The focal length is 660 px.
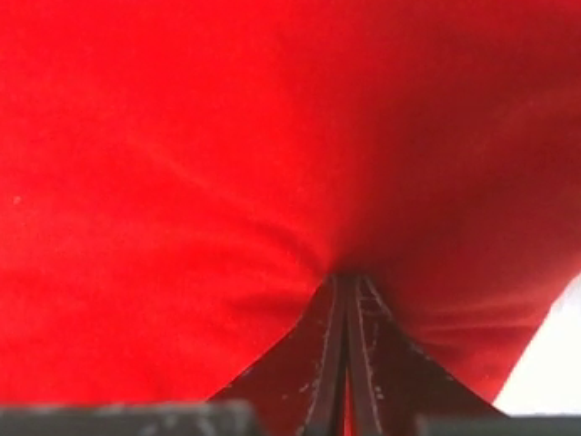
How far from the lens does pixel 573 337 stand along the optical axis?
14.3 centimetres

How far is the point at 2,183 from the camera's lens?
0.169 metres

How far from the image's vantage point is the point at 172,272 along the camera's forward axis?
0.164m

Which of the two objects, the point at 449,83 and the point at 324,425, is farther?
the point at 449,83

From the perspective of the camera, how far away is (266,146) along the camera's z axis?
0.440ft

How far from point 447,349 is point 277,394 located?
0.243 ft

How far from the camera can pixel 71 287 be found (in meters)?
0.180

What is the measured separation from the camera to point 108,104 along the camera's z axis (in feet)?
0.480

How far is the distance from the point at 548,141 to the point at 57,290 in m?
0.132

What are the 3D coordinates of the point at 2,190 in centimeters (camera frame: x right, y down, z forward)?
(-7.2, -0.7, 17.0)

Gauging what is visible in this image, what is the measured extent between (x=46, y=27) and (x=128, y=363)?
0.295ft

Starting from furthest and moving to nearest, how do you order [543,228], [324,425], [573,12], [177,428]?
[543,228], [573,12], [324,425], [177,428]

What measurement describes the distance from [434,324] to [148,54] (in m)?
0.083

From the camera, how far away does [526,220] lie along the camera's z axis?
0.406 feet

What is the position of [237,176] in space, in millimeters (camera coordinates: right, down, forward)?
(-11, -9, 141)

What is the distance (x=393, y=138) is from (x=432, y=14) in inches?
0.95

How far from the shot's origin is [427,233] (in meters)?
0.131

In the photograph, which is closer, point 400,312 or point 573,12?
point 573,12

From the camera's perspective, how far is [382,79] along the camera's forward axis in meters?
0.118

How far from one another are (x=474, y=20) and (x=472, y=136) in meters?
0.021

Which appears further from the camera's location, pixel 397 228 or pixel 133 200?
pixel 133 200

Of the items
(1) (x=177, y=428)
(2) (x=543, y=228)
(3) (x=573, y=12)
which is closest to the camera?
(1) (x=177, y=428)

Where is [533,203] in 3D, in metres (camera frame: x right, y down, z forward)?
(0.047, -0.003, 0.122)
